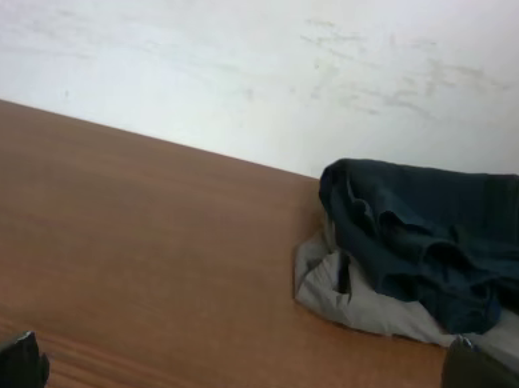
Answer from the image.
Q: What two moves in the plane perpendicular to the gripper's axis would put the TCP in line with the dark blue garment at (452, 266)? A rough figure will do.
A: You'd move 17 cm to the right and 13 cm down.
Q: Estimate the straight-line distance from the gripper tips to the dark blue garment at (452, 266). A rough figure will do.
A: It measures 31 cm.
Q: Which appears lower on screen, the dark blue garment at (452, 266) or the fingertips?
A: The fingertips are lower in the image.
